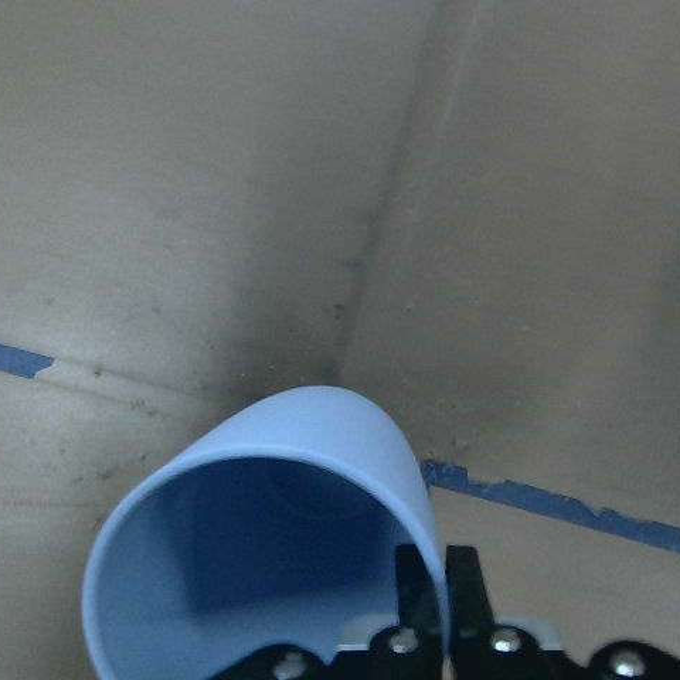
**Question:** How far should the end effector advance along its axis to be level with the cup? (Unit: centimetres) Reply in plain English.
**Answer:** Along the gripper's pointing direction, the cup lies ahead of the fingertips by 6.1 centimetres.

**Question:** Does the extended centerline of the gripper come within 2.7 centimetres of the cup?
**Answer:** No.

